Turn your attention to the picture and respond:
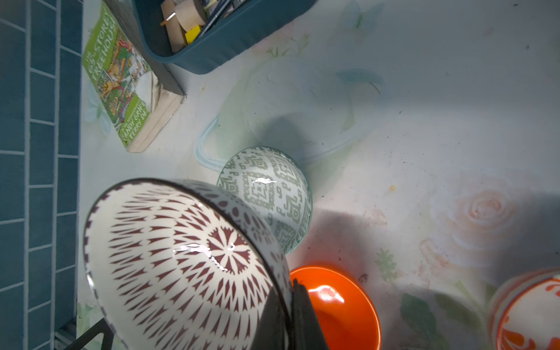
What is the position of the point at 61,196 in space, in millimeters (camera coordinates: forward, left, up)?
(442, 500, -32)

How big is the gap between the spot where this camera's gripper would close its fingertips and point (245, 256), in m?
0.044

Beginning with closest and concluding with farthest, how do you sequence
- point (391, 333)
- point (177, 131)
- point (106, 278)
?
point (106, 278), point (391, 333), point (177, 131)

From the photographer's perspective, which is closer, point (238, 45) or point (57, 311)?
point (238, 45)

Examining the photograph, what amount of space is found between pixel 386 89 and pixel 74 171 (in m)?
0.647

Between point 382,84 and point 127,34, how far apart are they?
14.37 inches

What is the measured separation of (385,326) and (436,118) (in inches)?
9.02

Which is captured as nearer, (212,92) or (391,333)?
(391,333)

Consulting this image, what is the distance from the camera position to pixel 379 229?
0.232m

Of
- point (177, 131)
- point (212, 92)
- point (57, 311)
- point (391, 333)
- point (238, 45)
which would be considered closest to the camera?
point (391, 333)

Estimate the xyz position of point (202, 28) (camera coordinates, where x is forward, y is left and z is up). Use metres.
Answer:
(0.260, 0.107, 0.188)

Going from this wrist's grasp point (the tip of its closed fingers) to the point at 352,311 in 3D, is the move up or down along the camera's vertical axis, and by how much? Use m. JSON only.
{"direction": "down", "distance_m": 0.089}

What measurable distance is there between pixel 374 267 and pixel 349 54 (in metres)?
0.241

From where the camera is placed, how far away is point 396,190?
0.740ft

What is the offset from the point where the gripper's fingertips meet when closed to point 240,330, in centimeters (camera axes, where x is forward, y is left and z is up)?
(2.2, 2.6, -3.2)

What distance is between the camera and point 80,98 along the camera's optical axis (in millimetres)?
442

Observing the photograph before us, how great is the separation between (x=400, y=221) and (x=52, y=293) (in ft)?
2.401

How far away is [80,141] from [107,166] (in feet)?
0.324

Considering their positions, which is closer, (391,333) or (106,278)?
(106,278)

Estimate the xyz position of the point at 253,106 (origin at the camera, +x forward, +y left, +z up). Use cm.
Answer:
(28.1, 4.2, 9.9)

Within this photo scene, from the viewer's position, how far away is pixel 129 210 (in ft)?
0.342

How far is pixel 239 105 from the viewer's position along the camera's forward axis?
0.288m

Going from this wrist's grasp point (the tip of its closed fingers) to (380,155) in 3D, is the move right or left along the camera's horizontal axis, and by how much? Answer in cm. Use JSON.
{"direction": "right", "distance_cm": 11.3}

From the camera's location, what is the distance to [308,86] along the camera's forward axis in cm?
25.4

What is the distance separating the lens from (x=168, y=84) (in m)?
0.292

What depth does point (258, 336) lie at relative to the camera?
0.204 ft

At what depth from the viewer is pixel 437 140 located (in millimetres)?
212
